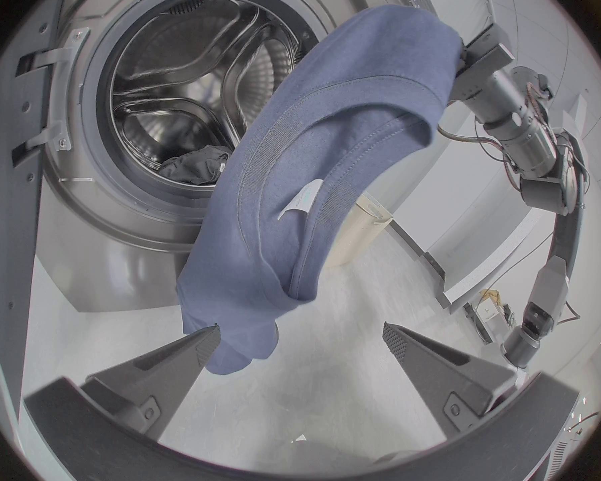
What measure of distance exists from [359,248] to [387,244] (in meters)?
0.969

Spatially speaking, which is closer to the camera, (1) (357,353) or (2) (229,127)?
(2) (229,127)

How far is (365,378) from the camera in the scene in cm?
49.9

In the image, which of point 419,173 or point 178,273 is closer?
point 178,273

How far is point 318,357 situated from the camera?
0.489 metres

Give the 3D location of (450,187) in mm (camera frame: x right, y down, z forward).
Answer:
(1904, -670, 1716)

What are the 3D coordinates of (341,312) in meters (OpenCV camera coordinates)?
(0.170, 0.299, 0.681)

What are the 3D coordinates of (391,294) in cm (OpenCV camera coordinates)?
(57.2, 33.9, 99.4)

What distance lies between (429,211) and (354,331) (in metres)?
2.131

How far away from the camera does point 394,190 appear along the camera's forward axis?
1840mm

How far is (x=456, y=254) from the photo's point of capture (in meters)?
1.876

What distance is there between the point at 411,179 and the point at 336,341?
2054mm

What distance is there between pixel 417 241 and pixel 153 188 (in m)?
2.683

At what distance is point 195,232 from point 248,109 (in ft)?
1.195

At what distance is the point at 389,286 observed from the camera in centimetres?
105.6

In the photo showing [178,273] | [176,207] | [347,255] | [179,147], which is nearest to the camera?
[176,207]

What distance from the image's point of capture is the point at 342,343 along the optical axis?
0.570 meters

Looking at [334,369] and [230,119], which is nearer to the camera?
[230,119]

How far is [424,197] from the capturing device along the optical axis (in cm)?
197.1

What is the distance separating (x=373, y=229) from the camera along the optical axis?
2.552ft

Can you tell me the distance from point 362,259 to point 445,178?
1810 mm

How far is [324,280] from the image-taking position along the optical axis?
776 millimetres

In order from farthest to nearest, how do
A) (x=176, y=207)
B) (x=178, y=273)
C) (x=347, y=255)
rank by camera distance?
(x=347, y=255) → (x=178, y=273) → (x=176, y=207)
